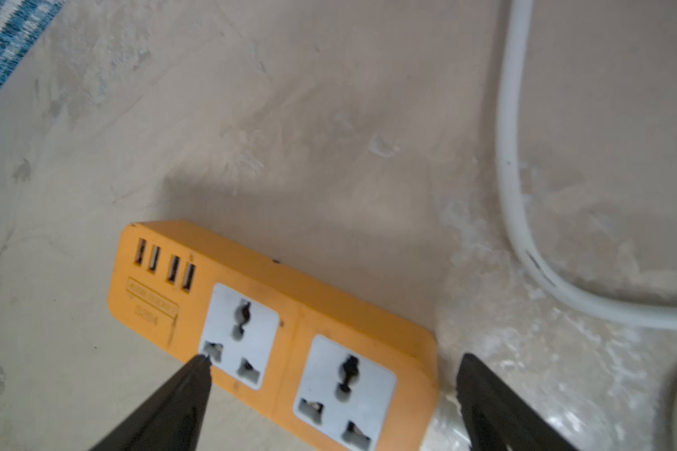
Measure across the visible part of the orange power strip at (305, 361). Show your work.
True span ≈ 16.2 cm
Opposite edges: (112, 274), (431, 418)
Apparent span = √((431 − 112)² + (418 − 274)²) = 350 px
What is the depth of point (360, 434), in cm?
11.2
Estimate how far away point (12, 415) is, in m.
0.226
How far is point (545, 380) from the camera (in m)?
0.115
